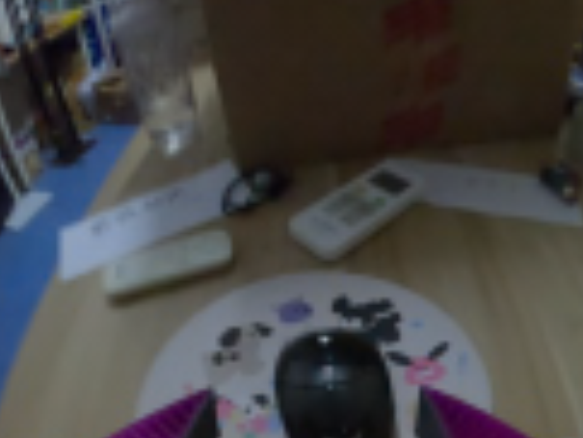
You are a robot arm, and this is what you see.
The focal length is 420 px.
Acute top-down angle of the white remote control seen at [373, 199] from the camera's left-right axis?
38 degrees.
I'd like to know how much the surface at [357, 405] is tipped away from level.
22 degrees.
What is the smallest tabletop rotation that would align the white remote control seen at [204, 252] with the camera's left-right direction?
15 degrees.
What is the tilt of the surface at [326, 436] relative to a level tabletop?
35 degrees.
